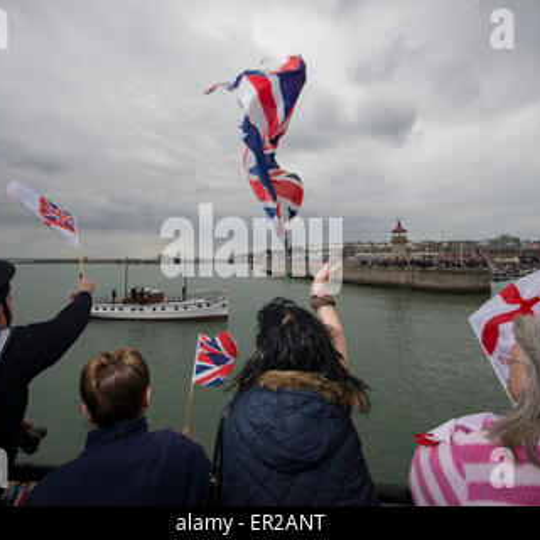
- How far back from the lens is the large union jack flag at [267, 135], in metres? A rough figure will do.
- About 3.05 metres.
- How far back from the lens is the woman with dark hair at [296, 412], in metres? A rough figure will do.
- About 1.22 metres.
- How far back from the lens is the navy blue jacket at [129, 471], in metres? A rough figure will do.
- About 1.15 metres.
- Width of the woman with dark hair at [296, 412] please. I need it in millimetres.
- About 424 millimetres.
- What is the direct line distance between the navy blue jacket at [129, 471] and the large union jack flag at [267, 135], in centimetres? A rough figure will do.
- About 257 centimetres.
